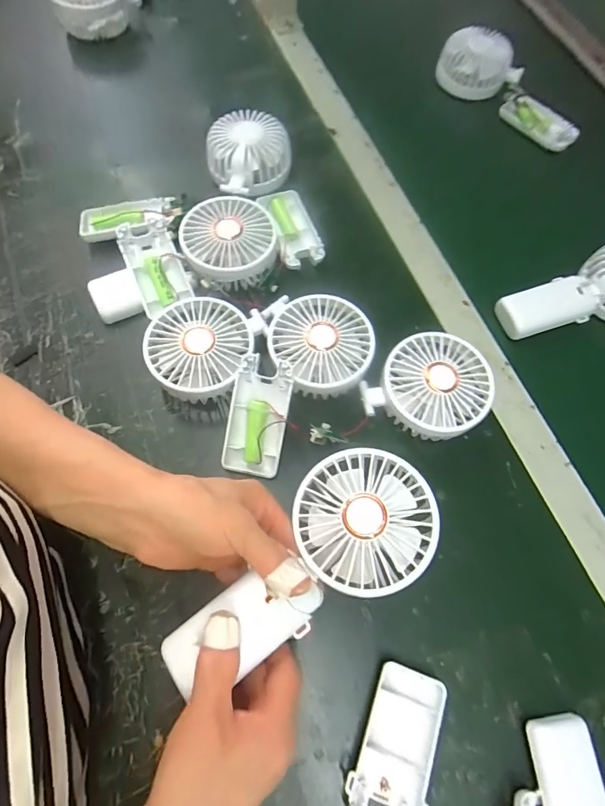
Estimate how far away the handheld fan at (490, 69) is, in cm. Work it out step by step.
Edge pixels: (440, 52), (580, 133)
Physical span ≈ 20.5 cm
Apparent span = √((580 − 440)² + (133 − 52)²) = 162 px
Focal length ≈ 430 px
Distance from the camera = focal length × physical span ÷ apparent span = 430 × 20.5 ÷ 162 = 54.4 cm
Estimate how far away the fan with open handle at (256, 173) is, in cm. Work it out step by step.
Edge pixels: (239, 109), (289, 268)
Physical span ≈ 16.8 cm
Apparent span = √((289 − 239)² + (268 − 109)²) = 167 px
Distance from the camera = focal length × physical span ÷ apparent span = 430 × 16.8 ÷ 167 = 43.3 cm
